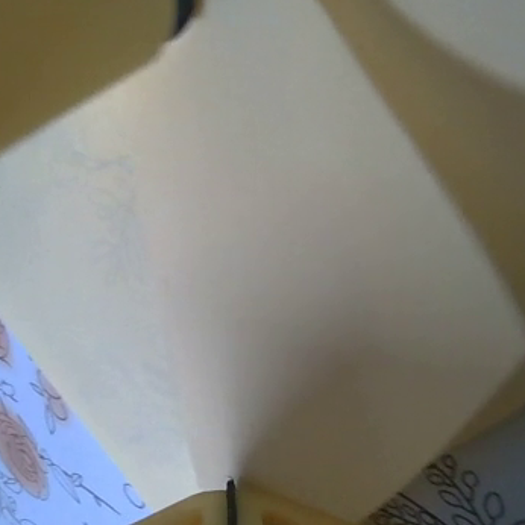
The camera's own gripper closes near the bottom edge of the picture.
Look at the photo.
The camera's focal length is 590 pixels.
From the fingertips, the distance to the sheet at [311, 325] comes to 3.8 cm.
